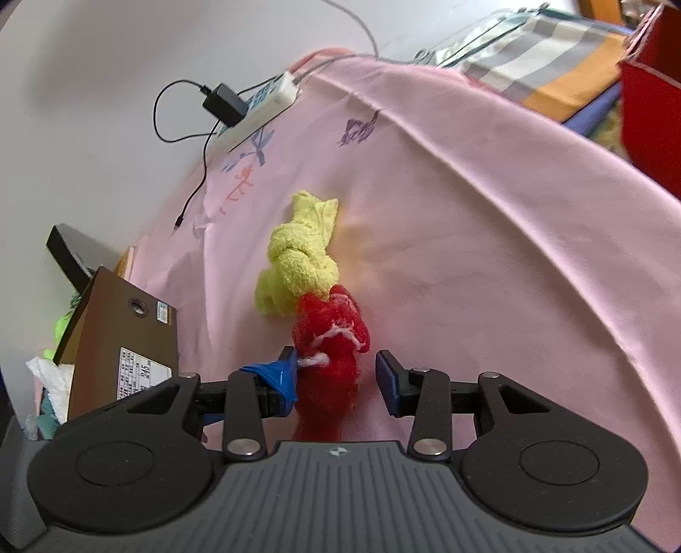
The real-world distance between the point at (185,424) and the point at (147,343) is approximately 10.2 inches.
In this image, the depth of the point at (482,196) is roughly 6.8 inches.
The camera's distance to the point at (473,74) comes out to 14.5 inches.
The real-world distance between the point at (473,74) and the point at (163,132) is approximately 21.7 inches.
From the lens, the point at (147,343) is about 10.6 inches away.
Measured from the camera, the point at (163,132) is 19.5 inches away.
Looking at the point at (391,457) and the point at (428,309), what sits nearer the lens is the point at (391,457).
